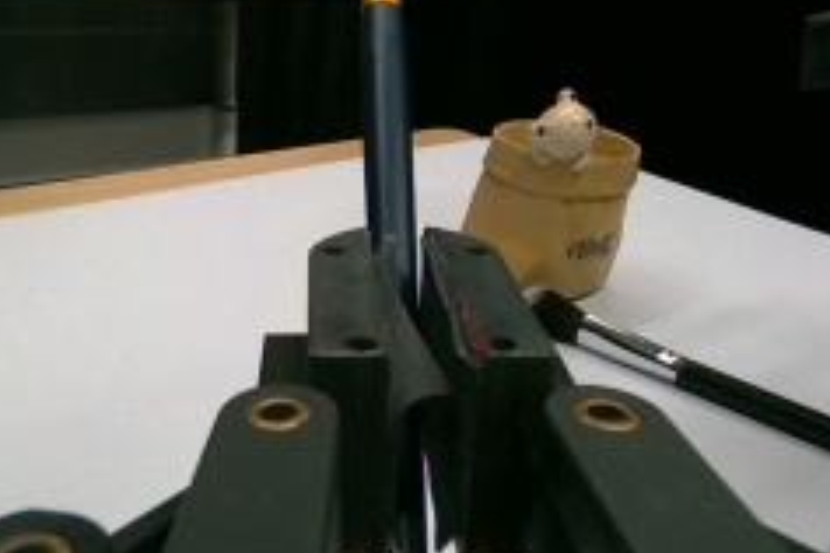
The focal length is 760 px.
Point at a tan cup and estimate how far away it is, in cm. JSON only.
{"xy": [551, 211], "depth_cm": 36.3}
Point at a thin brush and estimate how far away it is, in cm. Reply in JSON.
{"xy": [386, 134], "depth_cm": 11.1}
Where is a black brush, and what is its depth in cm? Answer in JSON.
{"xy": [712, 386], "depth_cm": 31.7}
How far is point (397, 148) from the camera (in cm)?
10.9
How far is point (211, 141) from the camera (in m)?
2.00
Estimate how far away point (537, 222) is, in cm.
36.6
